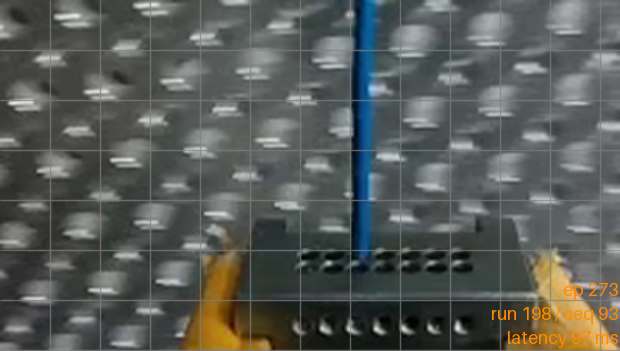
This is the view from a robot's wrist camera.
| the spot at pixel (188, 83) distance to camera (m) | 0.224 |
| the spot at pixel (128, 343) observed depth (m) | 0.268 |
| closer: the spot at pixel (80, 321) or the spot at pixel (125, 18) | spot at pixel (125, 18) |
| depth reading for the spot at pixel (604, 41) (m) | 0.213 |
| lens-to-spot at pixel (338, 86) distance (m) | 0.222 |
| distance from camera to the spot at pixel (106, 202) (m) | 0.243 |
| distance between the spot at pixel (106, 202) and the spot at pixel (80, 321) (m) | 0.044 |
